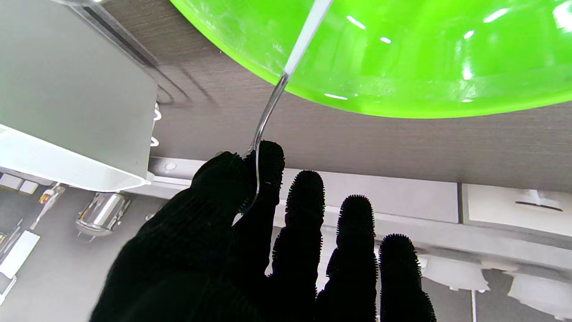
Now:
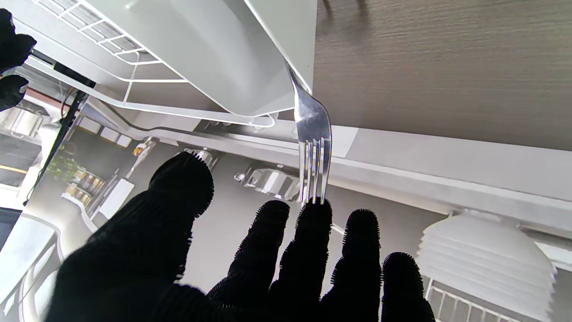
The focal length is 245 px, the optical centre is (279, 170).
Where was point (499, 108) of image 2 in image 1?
[327, 152]
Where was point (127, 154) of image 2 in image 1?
[32, 201]
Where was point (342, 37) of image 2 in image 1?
[204, 109]
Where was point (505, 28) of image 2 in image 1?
[296, 111]
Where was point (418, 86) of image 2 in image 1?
[272, 139]
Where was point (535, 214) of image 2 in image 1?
hidden
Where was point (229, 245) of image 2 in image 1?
hidden
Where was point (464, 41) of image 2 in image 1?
[280, 116]
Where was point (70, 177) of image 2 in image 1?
out of view
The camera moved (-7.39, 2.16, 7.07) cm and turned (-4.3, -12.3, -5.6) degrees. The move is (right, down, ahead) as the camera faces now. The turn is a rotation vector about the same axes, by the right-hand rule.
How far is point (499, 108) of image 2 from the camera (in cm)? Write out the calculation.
In image 1: (327, 152)
Lens distortion: small
Corrected for the turn = (327, 152) rotated by (4.3, 12.3, 5.6) degrees = (388, 139)
Shift in x = 388 - 499 = -111 px
Pixels from centre = 388 - 279 = 109 px
Depth = (focal length * move right - pixels from centre * move ahead) / shift = (245 * (-7.39) - 109 * 7.07) / (-111) = (-1810.55 - 770.63) / (-111) = -2581.18 / (-111) = 23.3 cm
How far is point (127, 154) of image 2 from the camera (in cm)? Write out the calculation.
In image 1: (32, 201)
Lens distortion: small
Corrected for the turn = (32, 201) rotated by (4.3, 12.3, 5.6) degrees = (120, 161)
Shift in x = 120 - 127 = -7 px, too small to triangulate
Depth: about 74.4 cm
